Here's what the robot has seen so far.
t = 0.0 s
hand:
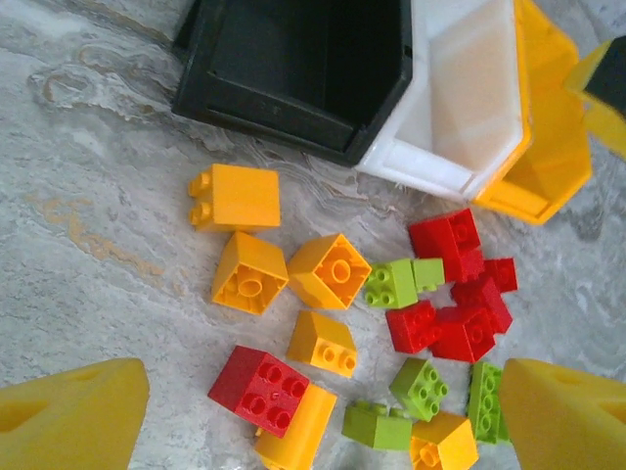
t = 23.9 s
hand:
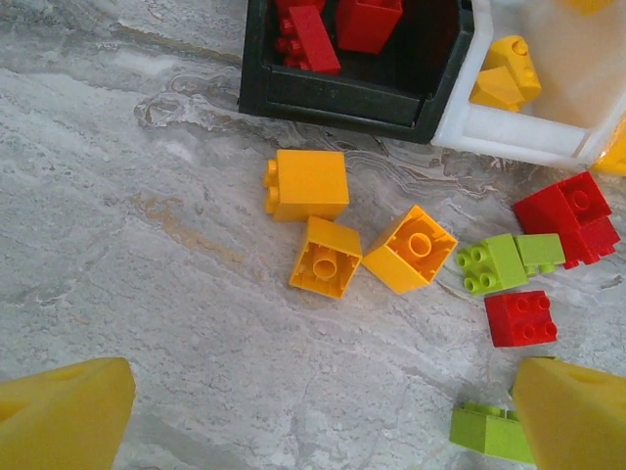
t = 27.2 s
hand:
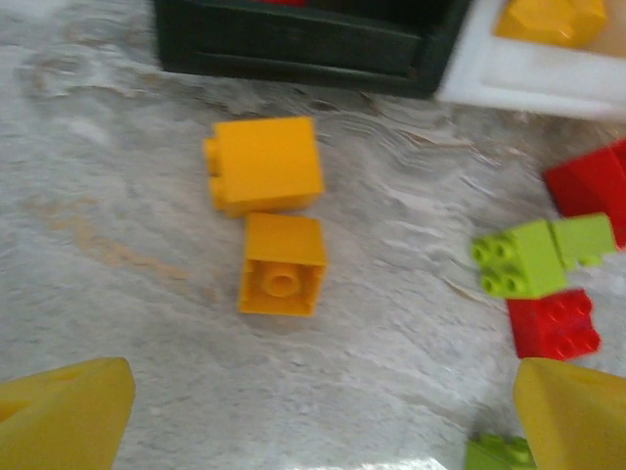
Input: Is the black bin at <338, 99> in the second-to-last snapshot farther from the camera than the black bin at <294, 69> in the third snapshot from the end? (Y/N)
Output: N
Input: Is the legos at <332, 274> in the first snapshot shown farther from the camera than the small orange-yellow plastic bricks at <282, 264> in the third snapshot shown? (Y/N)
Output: Y
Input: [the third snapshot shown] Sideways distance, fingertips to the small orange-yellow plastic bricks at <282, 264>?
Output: 1.6cm to the left
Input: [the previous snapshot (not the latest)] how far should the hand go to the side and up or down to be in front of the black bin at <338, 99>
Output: 0.9cm to the right, 4.7cm up
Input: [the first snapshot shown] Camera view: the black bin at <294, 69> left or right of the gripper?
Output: left
